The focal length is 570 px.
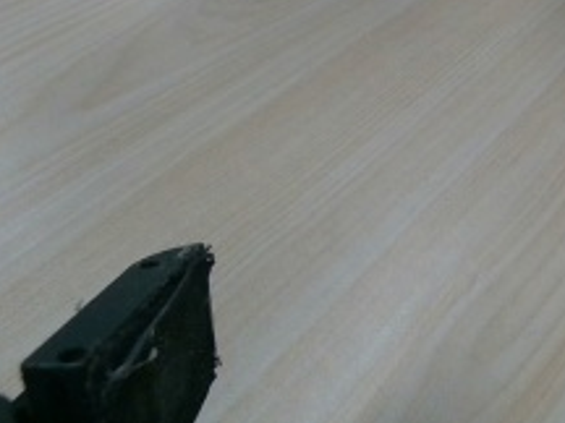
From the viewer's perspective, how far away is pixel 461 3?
0.265 metres

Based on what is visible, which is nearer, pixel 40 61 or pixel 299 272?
pixel 299 272

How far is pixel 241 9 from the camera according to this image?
27.5cm

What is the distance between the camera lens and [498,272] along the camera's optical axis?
0.548ft

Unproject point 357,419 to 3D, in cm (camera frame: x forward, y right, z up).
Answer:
(14.5, 1.9, -5.4)

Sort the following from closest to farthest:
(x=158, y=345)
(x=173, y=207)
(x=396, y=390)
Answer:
(x=158, y=345), (x=396, y=390), (x=173, y=207)

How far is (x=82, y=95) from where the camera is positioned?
24.2 cm

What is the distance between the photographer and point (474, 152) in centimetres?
20.1

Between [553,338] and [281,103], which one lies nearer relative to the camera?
[553,338]

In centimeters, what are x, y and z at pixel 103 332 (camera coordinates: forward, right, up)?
(7.2, -2.1, -1.5)

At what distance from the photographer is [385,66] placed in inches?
9.38

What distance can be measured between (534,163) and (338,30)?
0.111 meters

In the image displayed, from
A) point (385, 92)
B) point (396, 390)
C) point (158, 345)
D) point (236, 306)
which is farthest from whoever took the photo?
point (385, 92)

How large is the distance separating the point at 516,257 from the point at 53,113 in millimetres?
180

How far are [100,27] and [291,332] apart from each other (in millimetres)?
180

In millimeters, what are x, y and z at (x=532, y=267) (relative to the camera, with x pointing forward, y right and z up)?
(167, 78, -18)

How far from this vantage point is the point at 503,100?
0.716 ft

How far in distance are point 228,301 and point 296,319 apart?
2.1cm

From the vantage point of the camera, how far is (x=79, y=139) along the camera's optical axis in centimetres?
22.5

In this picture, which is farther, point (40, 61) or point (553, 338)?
point (40, 61)

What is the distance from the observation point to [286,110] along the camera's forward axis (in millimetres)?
226
